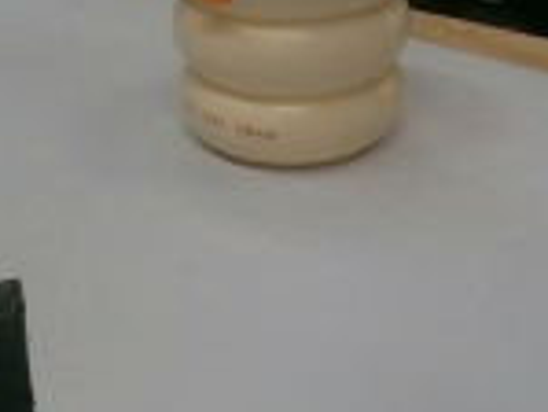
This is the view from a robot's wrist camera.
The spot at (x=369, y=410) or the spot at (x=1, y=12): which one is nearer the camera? spot at (x=369, y=410)
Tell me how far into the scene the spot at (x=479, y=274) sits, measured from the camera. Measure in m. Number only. 0.287
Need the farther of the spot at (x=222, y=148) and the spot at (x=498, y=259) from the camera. spot at (x=222, y=148)
